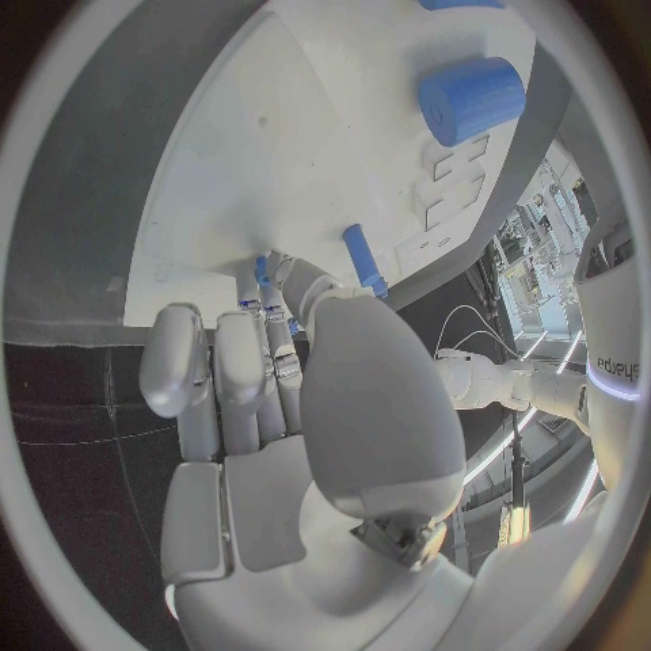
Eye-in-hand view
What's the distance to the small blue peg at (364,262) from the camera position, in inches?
approx. 5.1 in
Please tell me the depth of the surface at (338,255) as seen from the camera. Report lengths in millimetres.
approx. 181 mm
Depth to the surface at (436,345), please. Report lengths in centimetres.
approx. 66.3 cm
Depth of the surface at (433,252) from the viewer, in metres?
approx. 0.269 m
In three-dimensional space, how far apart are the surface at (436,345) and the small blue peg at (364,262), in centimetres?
approx. 70.5 cm
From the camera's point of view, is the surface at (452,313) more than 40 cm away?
yes
